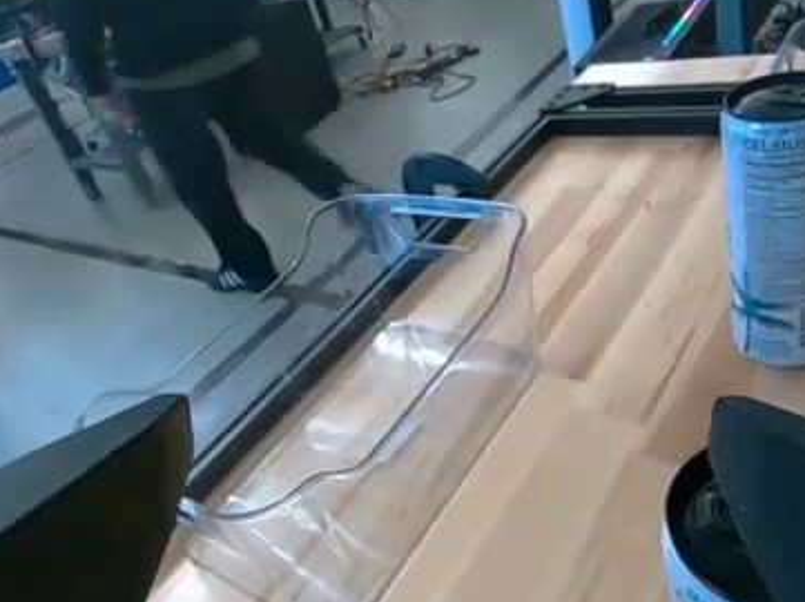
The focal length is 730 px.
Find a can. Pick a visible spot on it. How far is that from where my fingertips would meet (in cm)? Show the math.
Where the fingertips would meet: at (462, 430), depth ≈ 11.0 cm
Can: at (788, 108), depth ≈ 33.8 cm
Ahead = object depth - fingertip depth = 33.8 - 11.0 = 22.8 cm
Right of the fingertips ≈ 17.5 cm
Down from the fingertips ≈ -11.2 cm
Distance = sqrt(ahead^2 + right^2 + down^2) = sqrt(22.8^2 + 17.5^2 + (-11.2)^2) = 30.8 cm
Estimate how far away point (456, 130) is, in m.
3.193
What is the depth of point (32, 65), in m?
3.524
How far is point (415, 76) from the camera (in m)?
3.924
